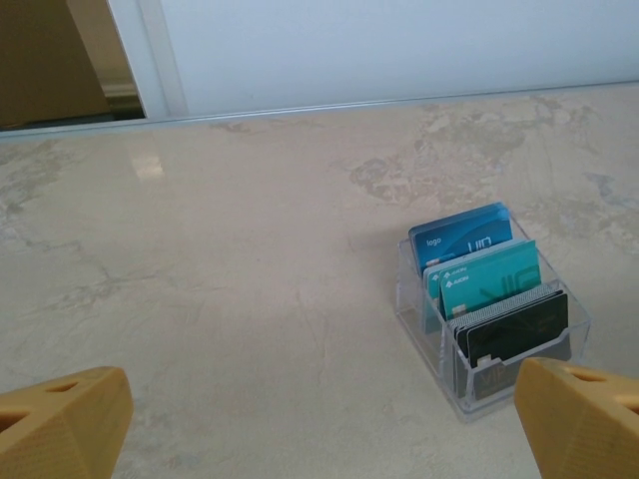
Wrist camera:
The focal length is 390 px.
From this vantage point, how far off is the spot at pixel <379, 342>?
Approx. 0.304m
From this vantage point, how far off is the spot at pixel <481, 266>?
Approx. 0.277m
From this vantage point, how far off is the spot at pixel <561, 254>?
Approx. 0.366m
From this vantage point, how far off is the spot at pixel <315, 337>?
Approx. 0.306m
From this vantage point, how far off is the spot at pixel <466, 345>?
Approx. 0.254m
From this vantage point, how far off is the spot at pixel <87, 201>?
Approx. 0.413m
